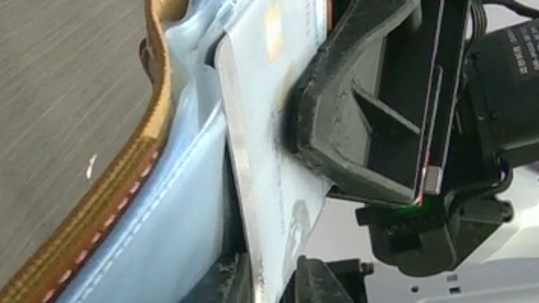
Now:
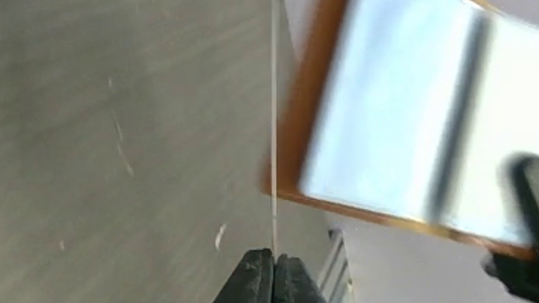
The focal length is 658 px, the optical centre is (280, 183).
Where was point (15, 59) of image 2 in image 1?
out of view
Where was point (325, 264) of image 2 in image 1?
hidden
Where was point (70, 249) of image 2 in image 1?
out of view
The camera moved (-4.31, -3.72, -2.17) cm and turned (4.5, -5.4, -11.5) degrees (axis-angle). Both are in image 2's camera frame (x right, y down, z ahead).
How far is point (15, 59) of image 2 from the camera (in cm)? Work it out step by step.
In image 1: out of view, so can't triangulate
Estimated depth ~ 30.4 cm
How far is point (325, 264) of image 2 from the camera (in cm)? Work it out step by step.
In image 1: hidden, so can't triangulate
Estimated depth ~ 77.1 cm
